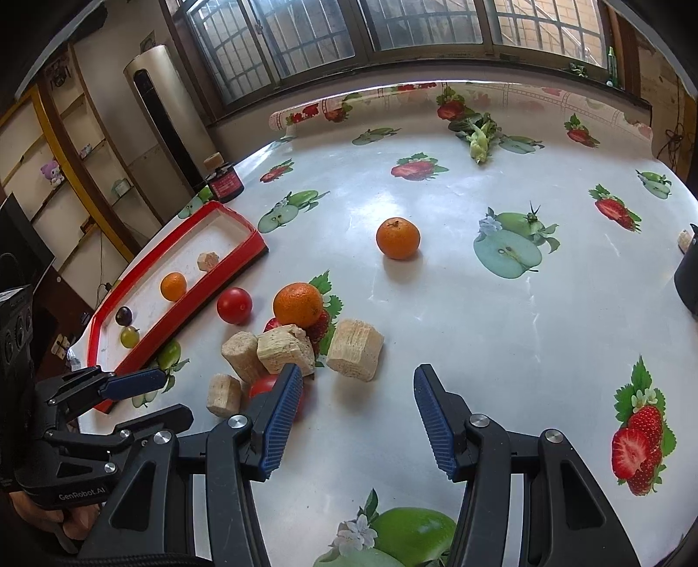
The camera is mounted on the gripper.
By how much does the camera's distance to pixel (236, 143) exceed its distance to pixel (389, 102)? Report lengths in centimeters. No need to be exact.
121 cm
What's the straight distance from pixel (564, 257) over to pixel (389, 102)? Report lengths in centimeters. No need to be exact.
48 cm
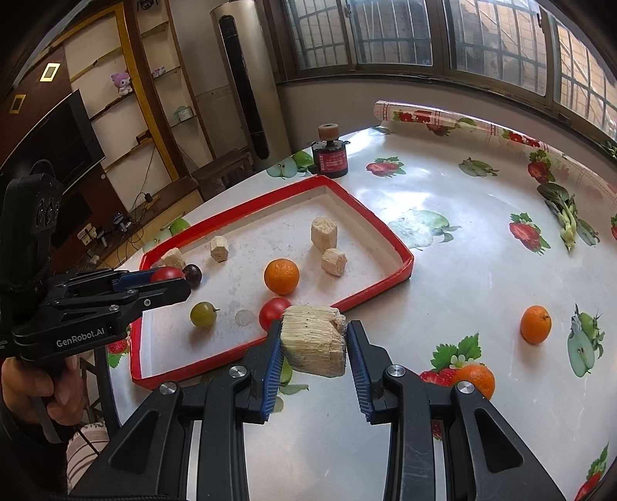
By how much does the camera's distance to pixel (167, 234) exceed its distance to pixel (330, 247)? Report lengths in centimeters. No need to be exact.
7 cm
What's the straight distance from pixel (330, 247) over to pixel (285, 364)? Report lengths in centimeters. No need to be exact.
13 cm
